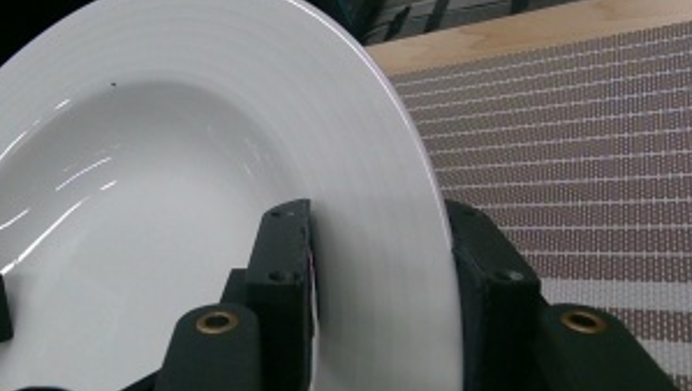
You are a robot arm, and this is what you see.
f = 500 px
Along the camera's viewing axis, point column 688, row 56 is 242 millimeters out.
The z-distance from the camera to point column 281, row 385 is 73 millimeters.
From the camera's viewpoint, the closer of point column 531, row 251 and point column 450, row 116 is point column 531, row 251.
